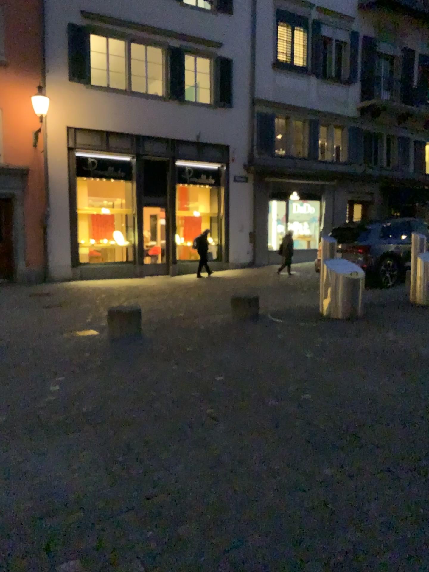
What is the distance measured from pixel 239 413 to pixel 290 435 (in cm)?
57

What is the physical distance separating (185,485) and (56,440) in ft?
3.69

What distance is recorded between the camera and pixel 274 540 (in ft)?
6.82

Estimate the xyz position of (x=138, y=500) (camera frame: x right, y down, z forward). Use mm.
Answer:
(-382, 1125, 2438)

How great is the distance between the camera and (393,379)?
4312mm

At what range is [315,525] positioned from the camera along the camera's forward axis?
2189 mm

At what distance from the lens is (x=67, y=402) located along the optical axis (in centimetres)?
403

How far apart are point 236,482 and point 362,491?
65cm

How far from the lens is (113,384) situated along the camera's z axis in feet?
14.9

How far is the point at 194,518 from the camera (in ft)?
7.43

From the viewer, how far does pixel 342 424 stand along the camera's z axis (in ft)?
11.1

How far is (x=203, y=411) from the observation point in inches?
148

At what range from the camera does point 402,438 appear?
3.12m

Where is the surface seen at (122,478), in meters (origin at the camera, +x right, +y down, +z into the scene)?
(-0.51, 1.11, 2.68)

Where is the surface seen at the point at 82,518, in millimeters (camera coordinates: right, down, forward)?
(-626, 1141, 2289)
